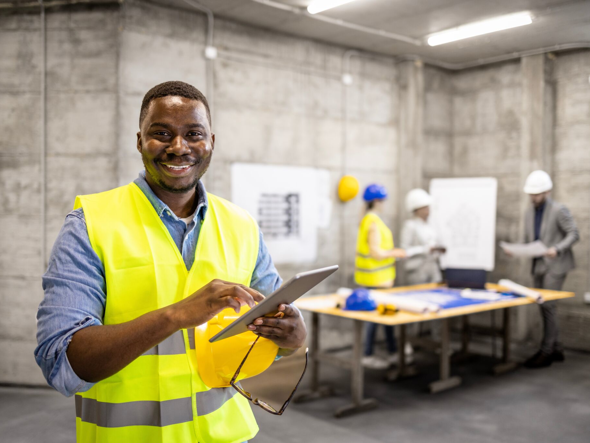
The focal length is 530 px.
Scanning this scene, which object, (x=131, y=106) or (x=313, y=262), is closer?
(x=131, y=106)

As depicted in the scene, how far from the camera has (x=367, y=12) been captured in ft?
16.5

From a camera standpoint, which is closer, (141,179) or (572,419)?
(141,179)

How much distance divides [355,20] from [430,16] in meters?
0.73

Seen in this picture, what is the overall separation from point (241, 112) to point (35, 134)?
189cm

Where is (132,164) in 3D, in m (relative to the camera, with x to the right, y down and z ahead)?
(-1.41, -0.50, 4.60)

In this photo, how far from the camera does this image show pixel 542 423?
3988 mm

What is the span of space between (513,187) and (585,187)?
2.56 feet

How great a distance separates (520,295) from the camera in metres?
5.10

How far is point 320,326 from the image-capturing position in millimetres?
6100

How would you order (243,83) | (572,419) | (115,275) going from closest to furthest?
(115,275)
(572,419)
(243,83)

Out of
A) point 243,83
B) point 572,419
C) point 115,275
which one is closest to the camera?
point 115,275

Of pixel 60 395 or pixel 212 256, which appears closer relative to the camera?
pixel 212 256

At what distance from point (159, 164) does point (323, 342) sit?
506cm

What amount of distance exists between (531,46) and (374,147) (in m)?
2.12

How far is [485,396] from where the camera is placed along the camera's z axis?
4.63 meters

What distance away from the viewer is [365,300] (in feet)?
13.7

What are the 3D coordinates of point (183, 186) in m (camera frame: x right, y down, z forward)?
(-0.29, -0.09, 1.37)

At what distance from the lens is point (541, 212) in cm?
586

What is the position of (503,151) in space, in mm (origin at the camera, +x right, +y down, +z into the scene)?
(2662, -892, 6702)

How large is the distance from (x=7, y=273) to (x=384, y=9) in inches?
164

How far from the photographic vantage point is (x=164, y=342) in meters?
1.29

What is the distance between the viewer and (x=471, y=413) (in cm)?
419
